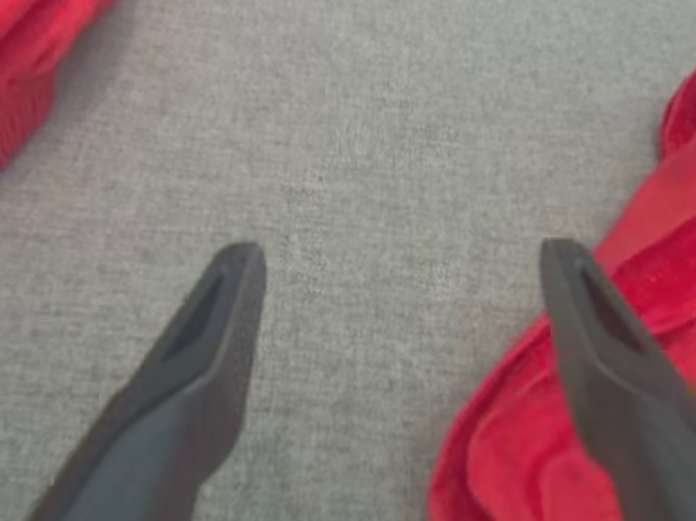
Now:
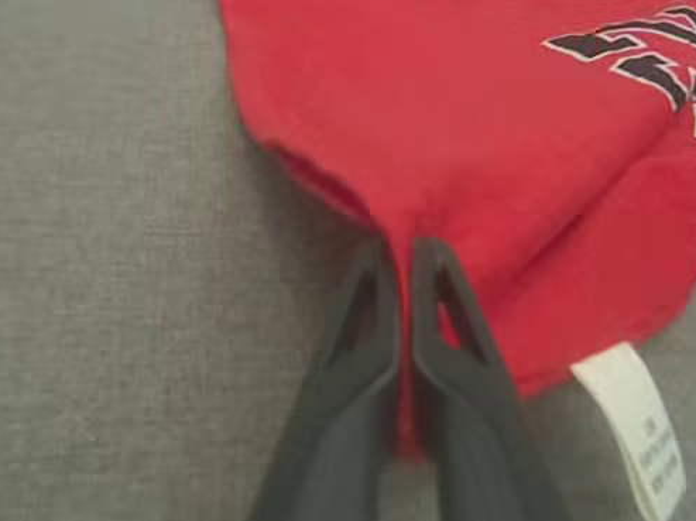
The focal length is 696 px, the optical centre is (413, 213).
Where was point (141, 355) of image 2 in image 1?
[463, 85]
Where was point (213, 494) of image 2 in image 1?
[522, 167]
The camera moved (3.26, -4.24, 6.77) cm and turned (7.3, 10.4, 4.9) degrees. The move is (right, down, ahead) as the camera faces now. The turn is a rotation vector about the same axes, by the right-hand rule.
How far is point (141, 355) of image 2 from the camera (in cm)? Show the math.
Match in image 1: (463, 85)
Lens distortion: small
Corrected for the turn = (463, 85) rotated by (-7.3, -10.4, -4.9) degrees = (329, 176)
Parallax in x = 329 - 141 = 188 px
Pixels from centre = 329 - 413 = -84 px
Depth = (focal length * move right - pixels from centre * move ahead) / parallax = (696 * 3.26 - (-84) * 6.77) / 188 = (2268.96 - (-568.68)) / 188 = 2837.64 / 188 = 15.1 cm
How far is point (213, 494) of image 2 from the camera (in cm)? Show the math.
Match in image 1: (522, 167)
Lens distortion: small
Corrected for the turn = (522, 167) rotated by (-7.3, -10.4, -4.9) degrees = (394, 252)
Parallax in y = 252 - 494 = -242 px
Pixels from centre = 252 - 213 = 39 px
Depth = (focal length * move down - pixels from centre * move ahead) / parallax = (696 * (-4.24) - 39 * 6.77) / (-242) = (-2951.04 - 264.03) / (-242) = -3215.07 / (-242) = 13.3 cm
